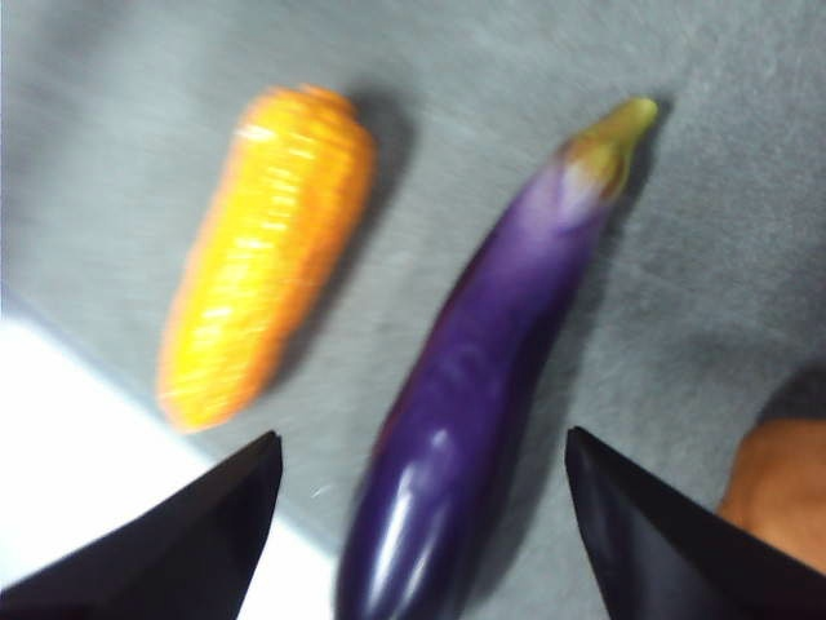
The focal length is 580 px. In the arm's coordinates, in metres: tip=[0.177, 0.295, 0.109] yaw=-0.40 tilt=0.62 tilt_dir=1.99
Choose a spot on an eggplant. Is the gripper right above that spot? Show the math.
Eggplant: pixel (478, 389)
Spot straight below the gripper: (510, 415)
Error right in the image ≈ -0.008 m
Error up in the image ≈ 0.008 m
Image right, in the arm's axes = (cos(yaw), sin(yaw)) = (cos(-0.40), sin(-0.40)) = (0.921, -0.389)
Image up, in the arm's axes = (-sin(yaw), cos(yaw)) = (0.389, 0.921)
Move = error right × image right + error up × image up = -0.008 × (0.921, -0.389) + 0.008 × (0.389, 0.921) = (-0.004, 0.010) m
Target = tip + move = (0.177, 0.295) + (-0.004, 0.010) = (0.173, 0.305) m
Distance to move = √((-0.004)² + 0.010²) = 0.011 m
Lined up (within 0.02 m)? 0.011 < 0.02, so yes
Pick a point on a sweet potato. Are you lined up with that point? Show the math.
Sweet potato: pixel (781, 491)
Spot straight below the gripper: (510, 415)
Error right in the image ≈ 0.067 m
Error up in the image ≈ -0.010 m
Image right, in the arm's axes = (cos(yaw), sin(yaw)) = (cos(-0.40), sin(-0.40)) = (0.921, -0.389)
Image up, in the arm's axes = (-sin(yaw), cos(yaw)) = (0.389, 0.921)
Move = error right × image right + error up × image up = 0.067 × (0.921, -0.389) + (-0.010) × (0.389, 0.921) = (0.058, -0.035) m
Target = tip + move = (0.177, 0.295) + (0.058, -0.035) = (0.235, 0.260) m
Distance to move = √(0.058² + (-0.035)²) = 0.068 m
Lined up (within 0.02 m)? 0.068 ≥ 0.02, so no
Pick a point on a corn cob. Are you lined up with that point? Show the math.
Corn cob: pixel (265, 258)
Spot straight below the gripper: (510, 415)
Error right in the image ≈ -0.087 m
Error up in the image ≈ 0.049 m
Image right, in the arm's axes = (cos(yaw), sin(yaw)) = (cos(-0.40), sin(-0.40)) = (0.921, -0.389)
Image up, in the arm's axes = (-sin(yaw), cos(yaw)) = (0.389, 0.921)
Move = error right × image right + error up × image up = -0.087 × (0.921, -0.389) + 0.049 × (0.389, 0.921) = (-0.061, 0.079) m
Target = tip + move = (0.177, 0.295) + (-0.061, 0.079) = (0.116, 0.374) m
Distance to move = √((-0.061)² + 0.079²) = 0.100 m
Lined up (within 0.02 m)? 0.100 ≥ 0.02, so no
